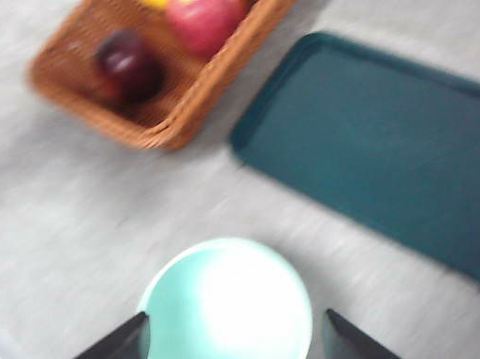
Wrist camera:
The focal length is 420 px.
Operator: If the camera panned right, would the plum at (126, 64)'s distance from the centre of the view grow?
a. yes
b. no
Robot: a
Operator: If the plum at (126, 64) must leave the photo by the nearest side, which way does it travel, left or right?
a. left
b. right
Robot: a
